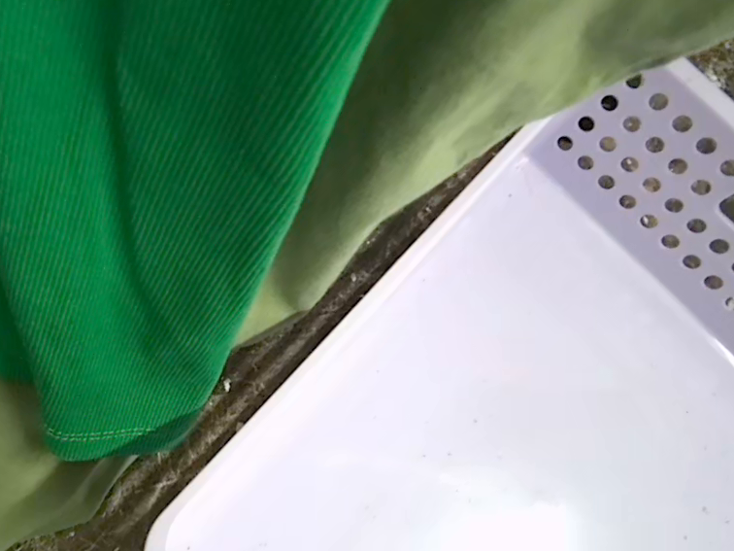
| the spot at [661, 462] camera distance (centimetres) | 38.5 |
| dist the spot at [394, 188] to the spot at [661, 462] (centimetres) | 25.6 |
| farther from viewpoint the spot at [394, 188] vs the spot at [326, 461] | spot at [326, 461] |
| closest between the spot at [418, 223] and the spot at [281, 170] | spot at [281, 170] |
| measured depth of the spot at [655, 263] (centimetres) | 43.0 |
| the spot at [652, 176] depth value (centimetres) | 40.8 |
